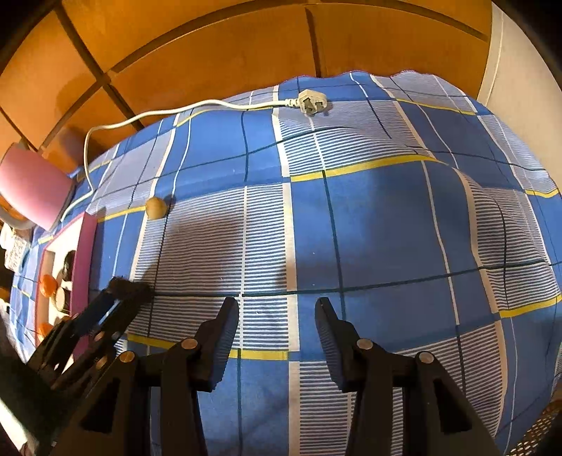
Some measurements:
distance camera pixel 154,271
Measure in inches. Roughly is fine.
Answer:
8 in.
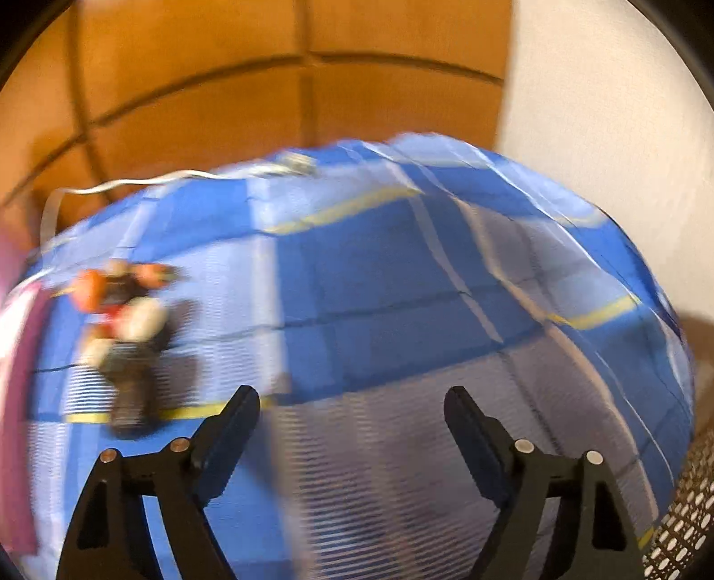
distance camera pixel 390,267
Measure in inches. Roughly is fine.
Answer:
8 in.
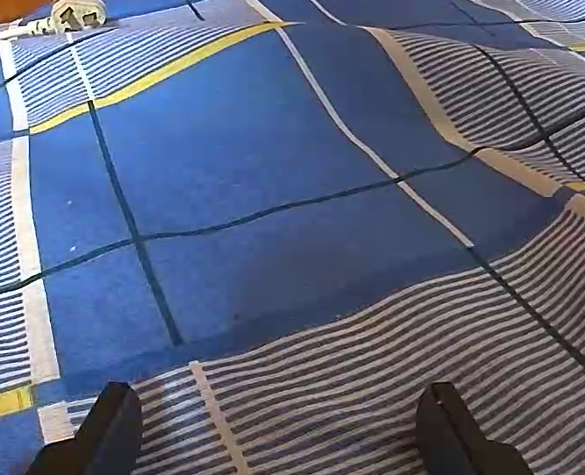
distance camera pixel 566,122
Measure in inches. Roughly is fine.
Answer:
8 in.
